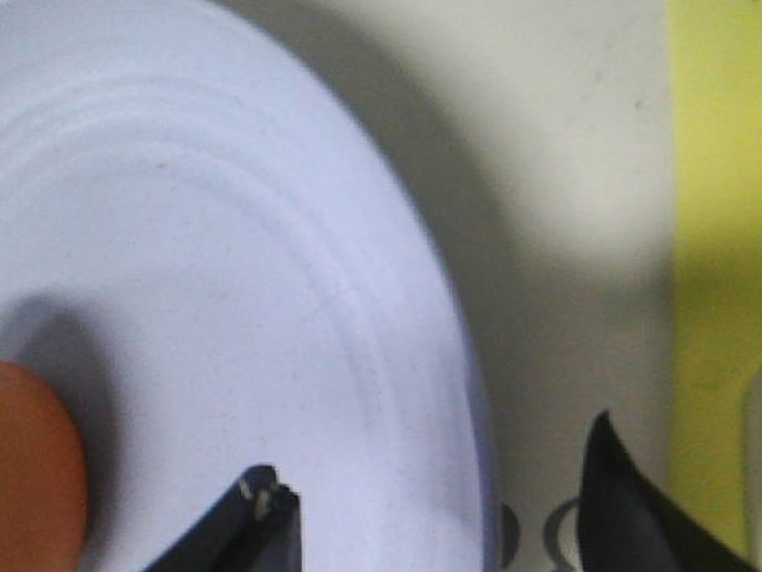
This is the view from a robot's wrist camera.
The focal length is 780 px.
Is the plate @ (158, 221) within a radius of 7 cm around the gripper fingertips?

No

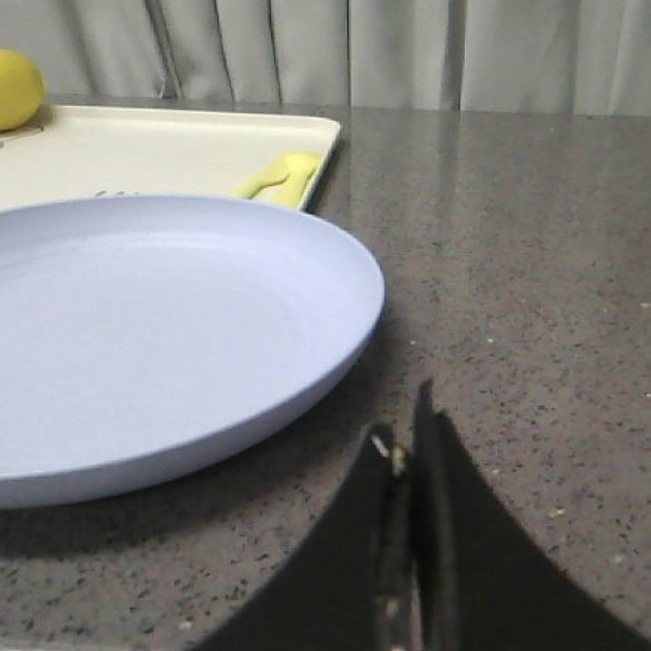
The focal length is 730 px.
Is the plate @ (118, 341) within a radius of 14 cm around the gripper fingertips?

No

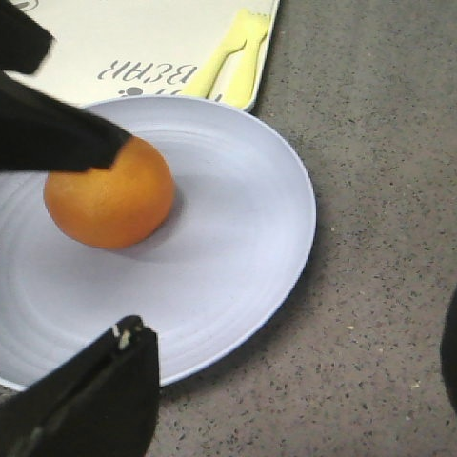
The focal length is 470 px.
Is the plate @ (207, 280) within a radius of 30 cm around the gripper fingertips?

Yes

